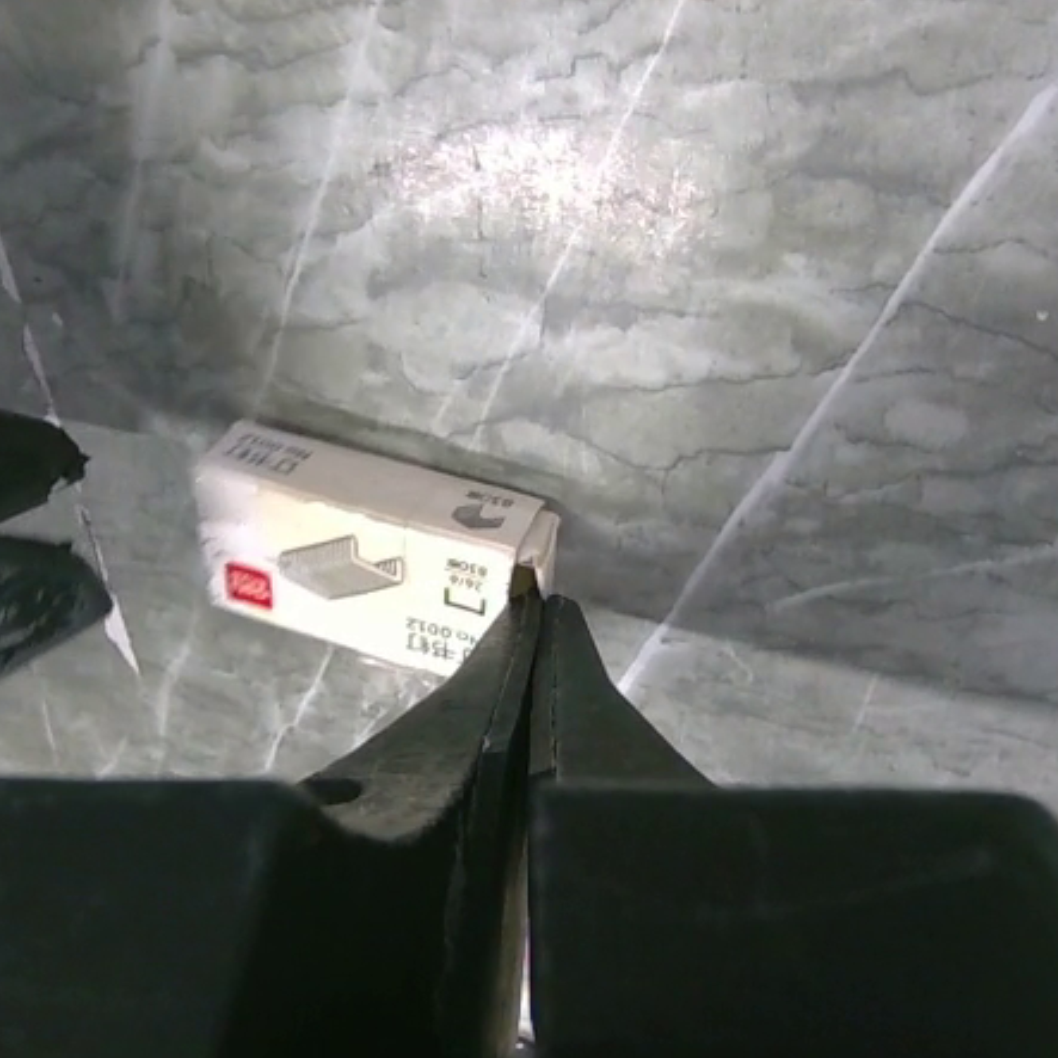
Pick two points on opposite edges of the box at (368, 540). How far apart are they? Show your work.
Physical size ≈ 3.3 cm
Opposite edges: (341, 645), (389, 462)
Apparent size = √((389 − 341)² + (645 − 462)²) = 189 px
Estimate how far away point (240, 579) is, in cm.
15.8
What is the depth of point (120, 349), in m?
0.163
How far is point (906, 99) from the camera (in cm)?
10.3
